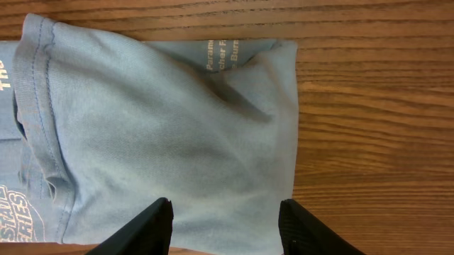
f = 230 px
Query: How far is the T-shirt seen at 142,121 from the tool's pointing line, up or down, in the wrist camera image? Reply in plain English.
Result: 1 mm up in the wrist view.
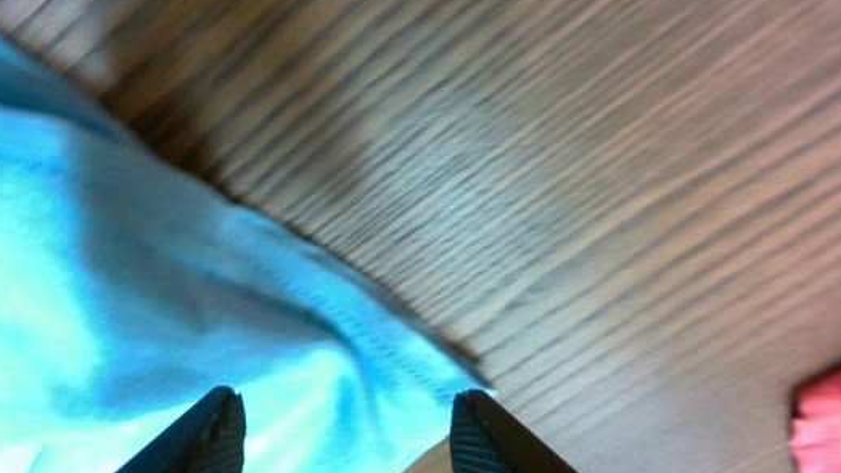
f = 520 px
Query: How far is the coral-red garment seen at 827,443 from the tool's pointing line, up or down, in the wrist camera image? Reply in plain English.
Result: 96 mm down in the wrist view.
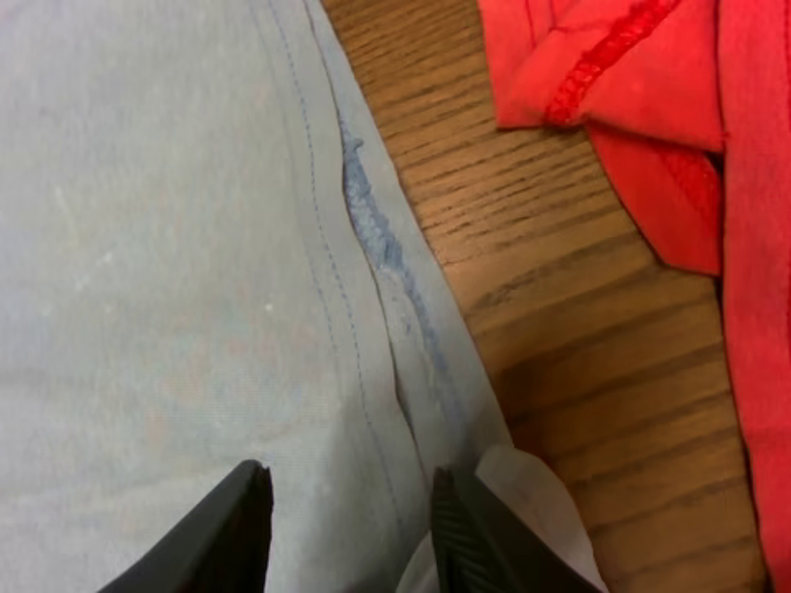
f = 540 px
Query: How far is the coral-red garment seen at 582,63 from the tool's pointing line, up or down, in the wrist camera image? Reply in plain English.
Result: 69 mm up in the wrist view.
